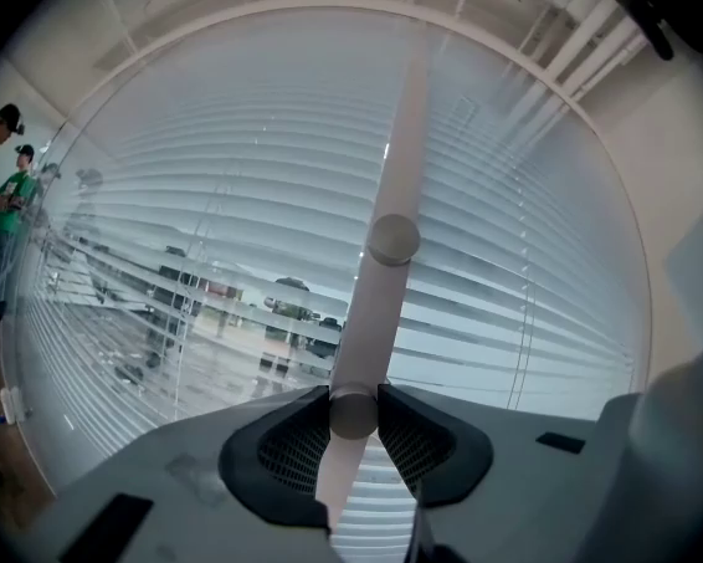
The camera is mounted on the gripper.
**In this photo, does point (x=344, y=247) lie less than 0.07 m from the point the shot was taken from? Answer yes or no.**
no

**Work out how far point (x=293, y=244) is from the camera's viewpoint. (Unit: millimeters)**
140 mm

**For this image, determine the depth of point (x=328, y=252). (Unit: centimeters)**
14.1 cm

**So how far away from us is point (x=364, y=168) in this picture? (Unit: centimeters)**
15.7 cm

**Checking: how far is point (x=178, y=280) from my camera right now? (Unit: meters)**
0.130 m

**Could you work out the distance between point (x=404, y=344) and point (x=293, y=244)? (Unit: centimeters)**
11.6 cm

